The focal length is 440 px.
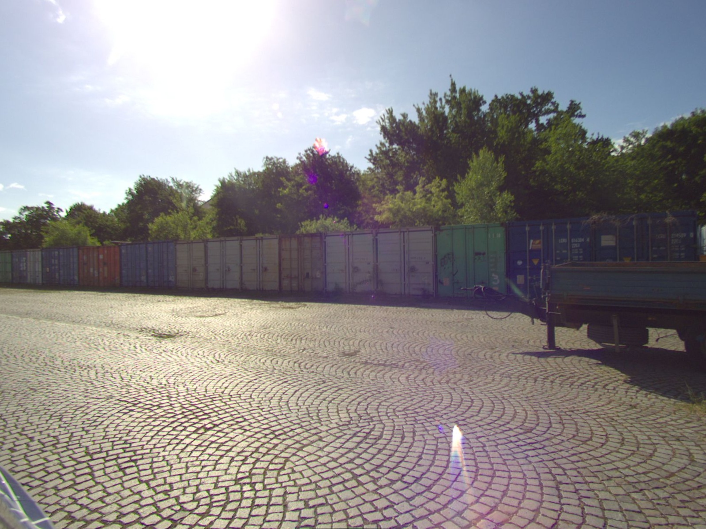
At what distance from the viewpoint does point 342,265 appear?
1768 centimetres

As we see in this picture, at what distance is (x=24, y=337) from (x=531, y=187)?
37.0 meters

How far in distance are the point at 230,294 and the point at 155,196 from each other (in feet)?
143

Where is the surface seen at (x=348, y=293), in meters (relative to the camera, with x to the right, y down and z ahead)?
(-0.19, 1.11, 17.52)

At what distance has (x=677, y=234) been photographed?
11.8 meters

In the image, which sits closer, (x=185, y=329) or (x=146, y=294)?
(x=185, y=329)

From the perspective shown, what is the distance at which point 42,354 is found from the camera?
742cm

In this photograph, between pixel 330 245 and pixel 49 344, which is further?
pixel 330 245

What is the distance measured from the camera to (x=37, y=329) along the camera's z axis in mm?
10723

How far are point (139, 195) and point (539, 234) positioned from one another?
186 ft

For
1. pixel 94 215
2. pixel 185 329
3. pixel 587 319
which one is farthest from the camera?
pixel 94 215

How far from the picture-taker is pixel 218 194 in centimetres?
5188

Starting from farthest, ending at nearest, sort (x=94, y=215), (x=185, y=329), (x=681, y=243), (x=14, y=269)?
(x=94, y=215) → (x=14, y=269) → (x=681, y=243) → (x=185, y=329)

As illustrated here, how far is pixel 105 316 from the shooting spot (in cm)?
1346

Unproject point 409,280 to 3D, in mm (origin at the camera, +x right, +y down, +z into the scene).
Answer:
(2065, 572, 16068)

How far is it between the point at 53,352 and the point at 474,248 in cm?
1182

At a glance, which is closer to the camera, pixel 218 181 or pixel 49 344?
pixel 49 344

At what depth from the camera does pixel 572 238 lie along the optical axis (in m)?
13.2

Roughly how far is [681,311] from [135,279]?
2558cm

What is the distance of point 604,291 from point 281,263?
14.8m

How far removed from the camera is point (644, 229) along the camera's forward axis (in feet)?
39.9

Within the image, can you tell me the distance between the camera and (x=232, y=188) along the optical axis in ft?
164

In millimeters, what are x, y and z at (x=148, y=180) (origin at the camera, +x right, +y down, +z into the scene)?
(-27820, -11027, 59899)
